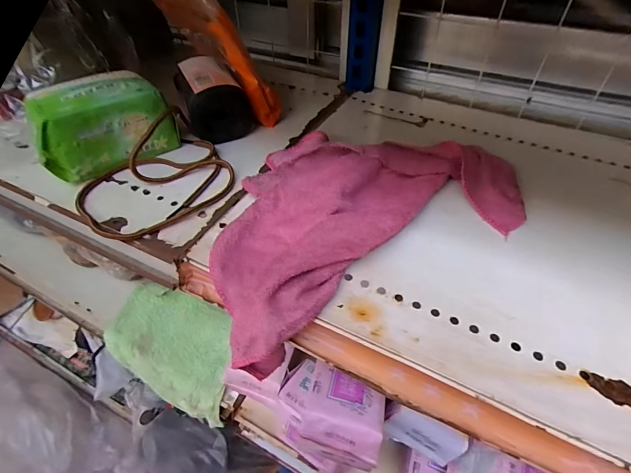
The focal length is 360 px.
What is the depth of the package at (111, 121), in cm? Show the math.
Edges: (34, 144), (167, 101)
Physical size ≈ 13.4 cm
Apparent size = sqrt((167 - 34)^2 + (144 - 101)^2) = 140 px
Distance from the camera = focal length * physical size / apparent size = 360 * 13.4 / 140 = 34.5 cm
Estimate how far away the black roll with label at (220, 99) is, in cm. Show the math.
Edges: (198, 55), (230, 141)
Physical size ≈ 9.9 cm
Apparent size = sqrt((230 - 198)^2 + (141 - 55)^2) = 92 px
Distance from the camera = focal length * physical size / apparent size = 360 * 9.9 / 92 = 38.7 cm
